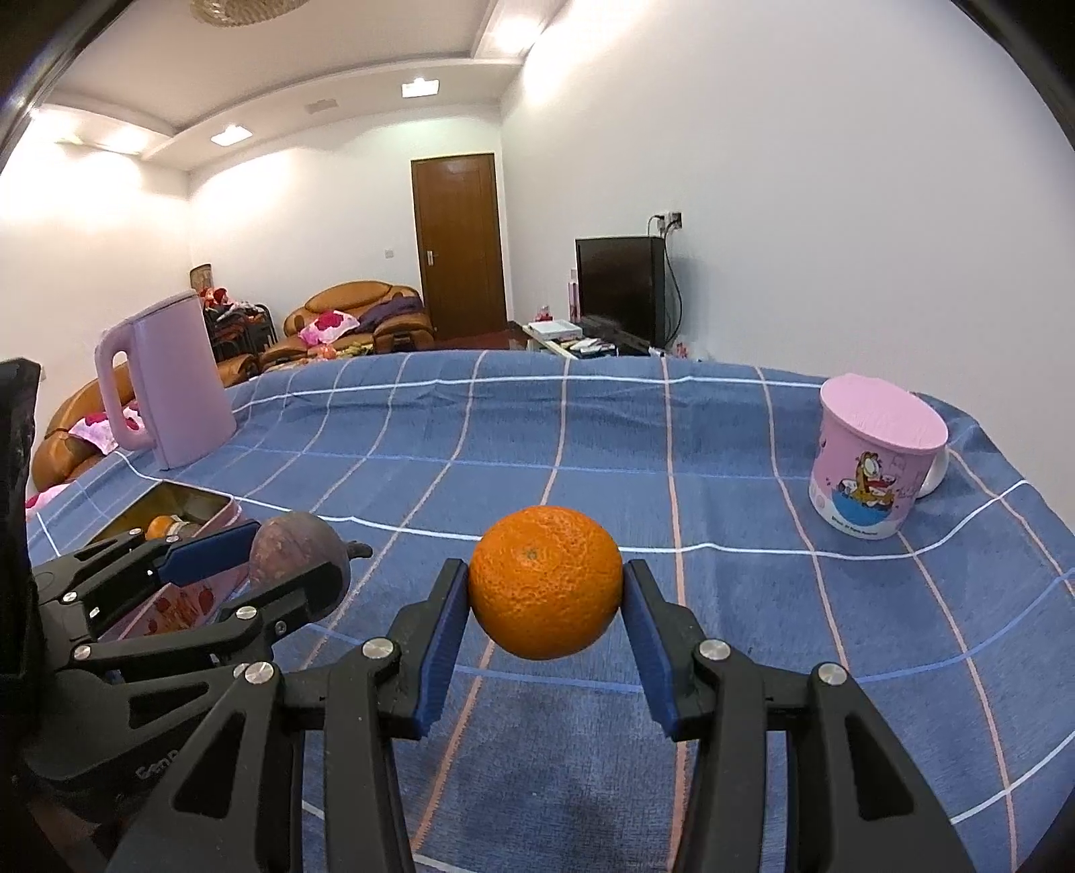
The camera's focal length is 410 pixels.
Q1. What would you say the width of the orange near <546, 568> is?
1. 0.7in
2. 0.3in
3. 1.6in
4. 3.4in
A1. 3

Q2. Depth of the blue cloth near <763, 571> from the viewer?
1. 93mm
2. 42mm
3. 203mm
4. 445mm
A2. 3

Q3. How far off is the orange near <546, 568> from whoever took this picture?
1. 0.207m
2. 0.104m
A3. 2

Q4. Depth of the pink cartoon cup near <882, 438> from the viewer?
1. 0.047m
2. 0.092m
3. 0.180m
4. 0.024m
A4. 3

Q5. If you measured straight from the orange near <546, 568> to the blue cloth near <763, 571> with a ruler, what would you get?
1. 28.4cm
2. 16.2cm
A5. 2

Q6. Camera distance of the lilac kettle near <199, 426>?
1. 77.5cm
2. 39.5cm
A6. 2

